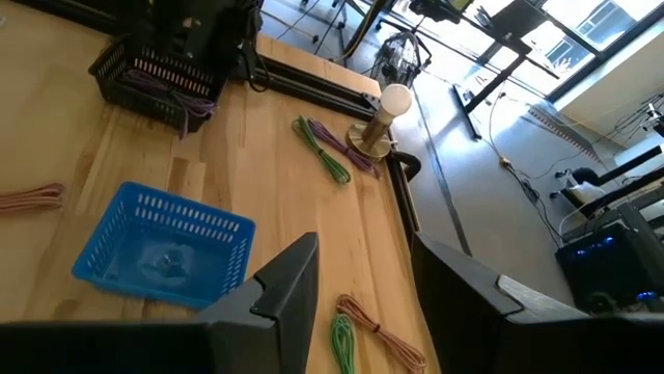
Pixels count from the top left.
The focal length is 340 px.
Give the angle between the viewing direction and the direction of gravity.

About 46°.

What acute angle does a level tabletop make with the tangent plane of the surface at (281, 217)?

About 0°.

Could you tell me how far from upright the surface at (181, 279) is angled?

About 88°.

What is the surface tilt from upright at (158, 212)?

About 15°.

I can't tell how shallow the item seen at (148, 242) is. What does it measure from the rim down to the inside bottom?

About 5.3 centimetres.

